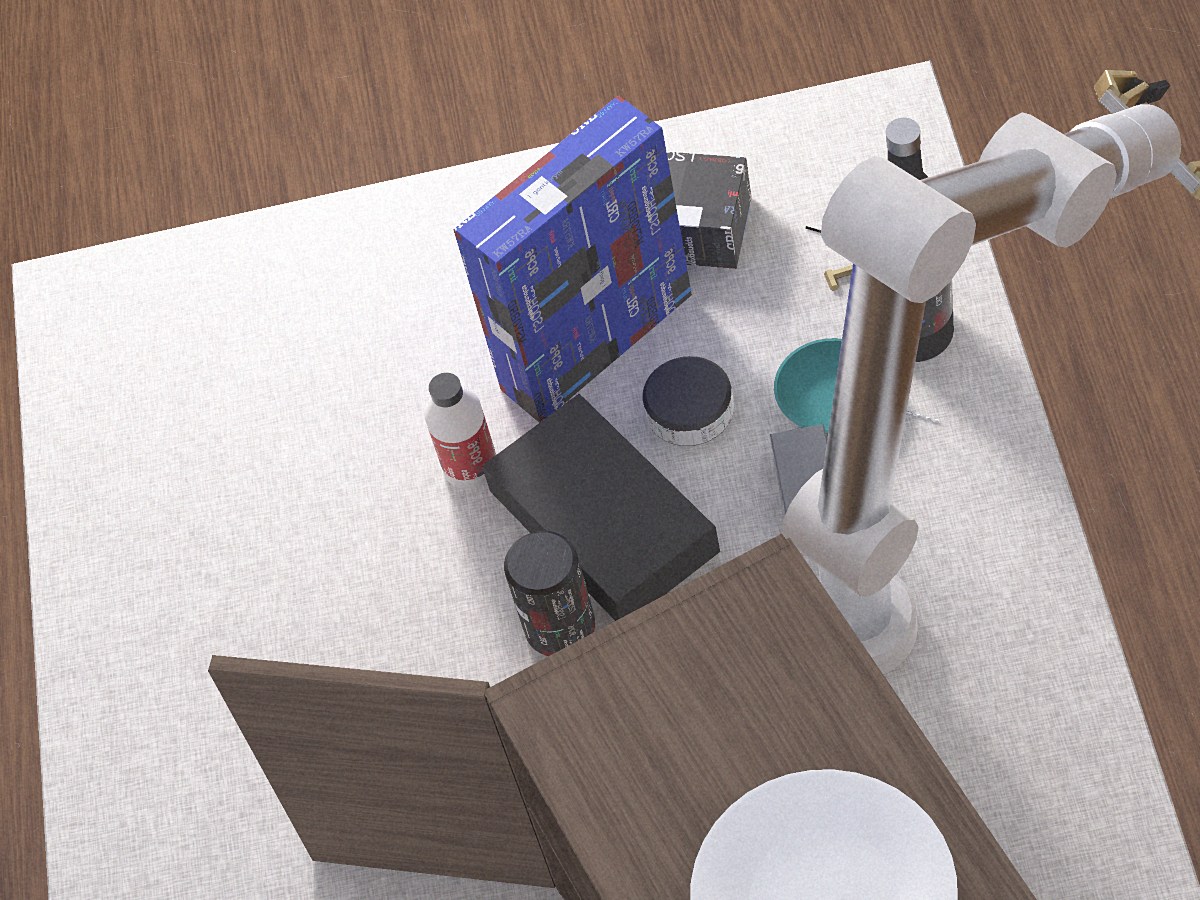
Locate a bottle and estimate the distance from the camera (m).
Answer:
(458, 431), 2.420 m

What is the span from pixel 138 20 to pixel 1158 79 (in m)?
1.57

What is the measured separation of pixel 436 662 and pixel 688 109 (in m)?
1.65

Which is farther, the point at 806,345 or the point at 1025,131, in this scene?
the point at 806,345

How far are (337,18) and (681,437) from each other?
5.845 feet

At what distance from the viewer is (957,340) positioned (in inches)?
99.10

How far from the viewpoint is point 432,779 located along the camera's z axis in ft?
6.92

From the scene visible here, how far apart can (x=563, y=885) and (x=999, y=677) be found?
42.7 cm

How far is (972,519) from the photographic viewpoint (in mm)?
2408

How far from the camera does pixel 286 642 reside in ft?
7.99

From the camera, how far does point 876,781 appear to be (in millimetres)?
1865

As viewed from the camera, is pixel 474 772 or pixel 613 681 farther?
pixel 474 772

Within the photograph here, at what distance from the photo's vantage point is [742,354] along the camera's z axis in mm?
2542

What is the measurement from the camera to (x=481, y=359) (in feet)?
8.46

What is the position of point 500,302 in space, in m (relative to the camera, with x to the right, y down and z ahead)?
(-0.090, -0.134, 2.375)

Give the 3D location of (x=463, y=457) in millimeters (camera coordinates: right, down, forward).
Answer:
(-128, 7, 2454)

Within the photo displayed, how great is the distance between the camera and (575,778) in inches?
75.48

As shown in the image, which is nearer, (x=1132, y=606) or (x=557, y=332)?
(x=557, y=332)
